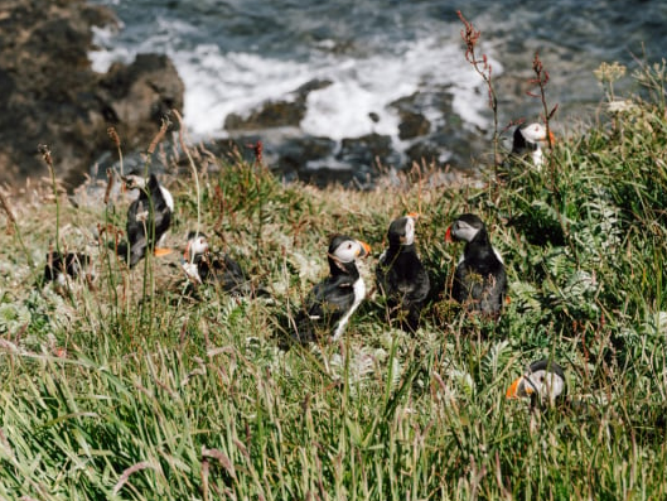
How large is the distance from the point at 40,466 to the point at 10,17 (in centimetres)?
1436

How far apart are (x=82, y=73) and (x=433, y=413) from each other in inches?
502

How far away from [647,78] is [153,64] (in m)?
9.47

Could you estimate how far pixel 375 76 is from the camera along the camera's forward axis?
1546 cm

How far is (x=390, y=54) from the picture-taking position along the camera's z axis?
16.0 m

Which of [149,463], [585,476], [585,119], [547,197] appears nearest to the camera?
[149,463]

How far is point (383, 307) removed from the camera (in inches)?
219

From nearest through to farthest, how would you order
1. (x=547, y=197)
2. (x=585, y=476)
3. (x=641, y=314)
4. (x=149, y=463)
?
1. (x=149, y=463)
2. (x=585, y=476)
3. (x=641, y=314)
4. (x=547, y=197)

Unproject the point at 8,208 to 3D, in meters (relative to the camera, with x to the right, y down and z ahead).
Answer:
(-1.65, -0.21, 4.21)

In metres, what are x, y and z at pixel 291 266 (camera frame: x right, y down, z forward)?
(-0.32, 0.12, 6.38)

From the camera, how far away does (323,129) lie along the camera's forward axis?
46.5 ft

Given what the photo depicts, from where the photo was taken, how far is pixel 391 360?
327 centimetres

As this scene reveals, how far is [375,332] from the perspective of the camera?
5552 millimetres

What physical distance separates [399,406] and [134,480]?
42.0 inches

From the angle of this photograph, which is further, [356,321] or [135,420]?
[356,321]

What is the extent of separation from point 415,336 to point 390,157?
8.58m

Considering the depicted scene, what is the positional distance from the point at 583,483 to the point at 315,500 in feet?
3.18

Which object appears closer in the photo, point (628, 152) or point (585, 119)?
point (628, 152)

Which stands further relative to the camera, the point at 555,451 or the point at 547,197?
the point at 547,197

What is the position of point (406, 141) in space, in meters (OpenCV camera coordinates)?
(1.20, -1.78, 13.87)

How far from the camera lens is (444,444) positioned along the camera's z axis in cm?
342

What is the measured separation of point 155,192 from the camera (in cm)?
711

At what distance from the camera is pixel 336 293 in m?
5.26
